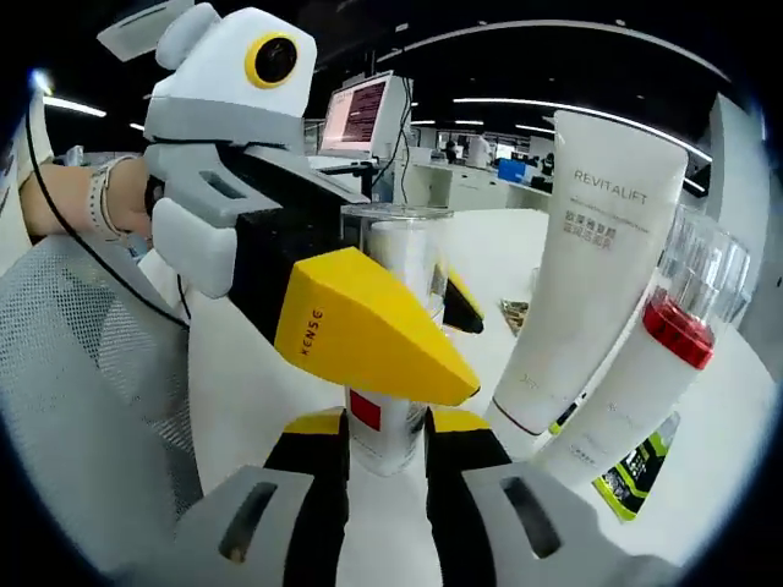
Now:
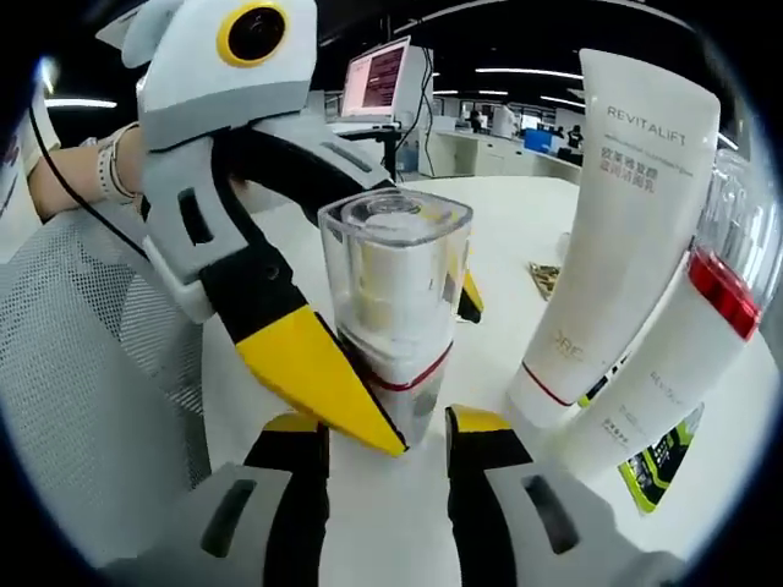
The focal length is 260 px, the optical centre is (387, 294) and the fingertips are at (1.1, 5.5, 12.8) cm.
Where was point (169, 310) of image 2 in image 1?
[146, 338]
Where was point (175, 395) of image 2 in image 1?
[155, 425]
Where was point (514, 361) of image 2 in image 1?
[485, 397]
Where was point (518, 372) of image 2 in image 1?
[489, 407]
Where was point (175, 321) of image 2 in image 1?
[153, 351]
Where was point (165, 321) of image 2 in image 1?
[143, 349]
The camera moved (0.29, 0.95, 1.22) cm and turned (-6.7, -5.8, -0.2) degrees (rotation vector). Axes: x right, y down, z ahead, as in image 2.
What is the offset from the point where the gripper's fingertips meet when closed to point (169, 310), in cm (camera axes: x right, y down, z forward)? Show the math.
In image 1: (146, 338)
Lens distortion: too large to triangulate
Depth: about 18.8 cm
Right of the camera: about -21.5 cm
Down from the camera: about 1.5 cm
From the fingertips = (right, down, depth) - fingertips = (-21.5, 1.5, 18.8) - (1.1, 5.5, 12.8) = (-22.6, -4.0, 6.0) cm
Between the fingers? no
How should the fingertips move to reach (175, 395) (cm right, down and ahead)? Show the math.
In image 1: (155, 425)
Lens distortion: too large to triangulate
Depth: about 13.5 cm
Right of the camera: about -16.0 cm
Down from the camera: about 7.6 cm
From the fingertips = (right, down, depth) - fingertips = (-16.0, 7.6, 13.5) - (1.1, 5.5, 12.8) = (-17.1, 2.1, 0.7) cm
Between the fingers? no
